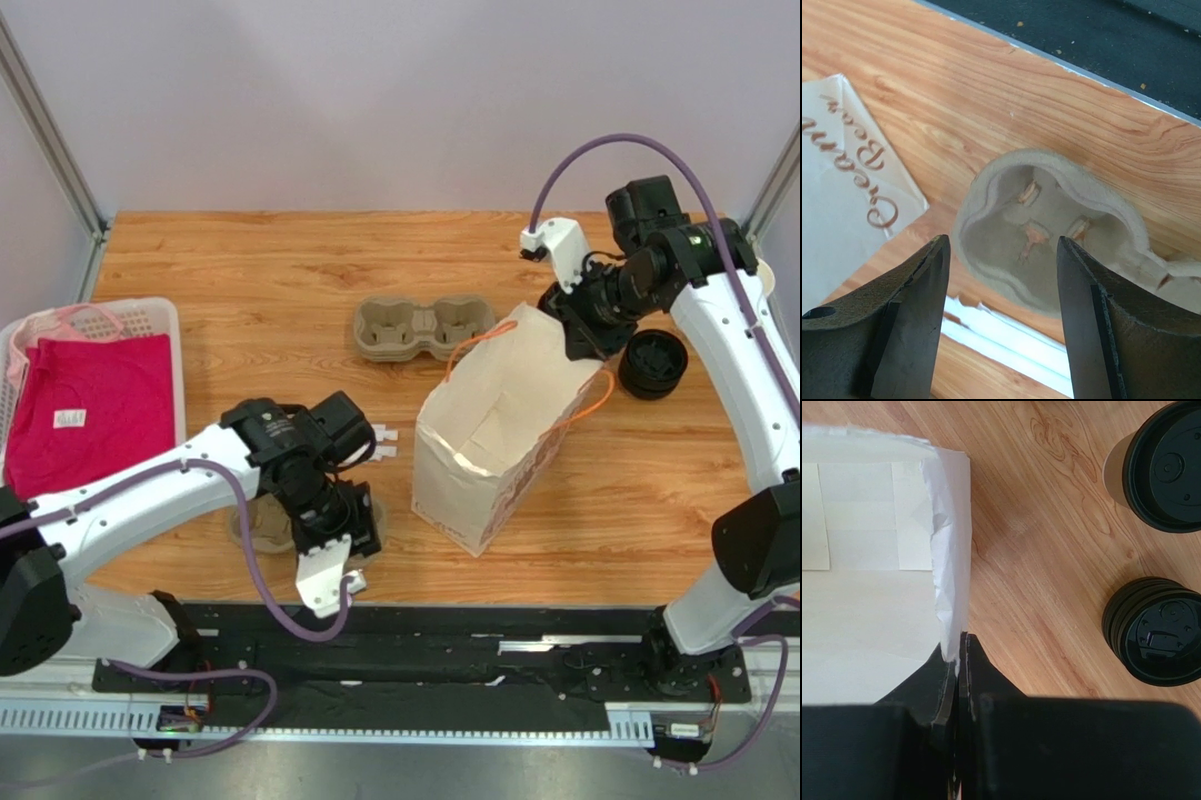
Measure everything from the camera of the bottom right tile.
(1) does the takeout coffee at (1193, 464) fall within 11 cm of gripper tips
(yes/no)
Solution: No
